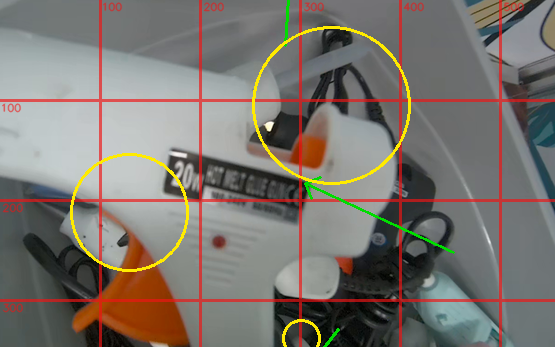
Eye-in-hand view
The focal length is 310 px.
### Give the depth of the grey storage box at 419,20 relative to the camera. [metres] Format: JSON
{"estimate_m": 0.249}

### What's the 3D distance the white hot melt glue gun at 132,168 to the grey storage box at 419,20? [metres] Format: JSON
{"estimate_m": 0.254}

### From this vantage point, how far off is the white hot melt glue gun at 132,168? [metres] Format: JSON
{"estimate_m": 0.059}

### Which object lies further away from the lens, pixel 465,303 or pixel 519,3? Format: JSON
{"estimate": "pixel 519,3"}

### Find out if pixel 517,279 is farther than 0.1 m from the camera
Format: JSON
{"estimate": true}

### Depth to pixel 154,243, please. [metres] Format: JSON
{"estimate_m": 0.063}

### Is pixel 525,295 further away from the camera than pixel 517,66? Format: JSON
{"estimate": false}

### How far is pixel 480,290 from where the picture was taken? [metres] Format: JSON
{"estimate_m": 0.301}

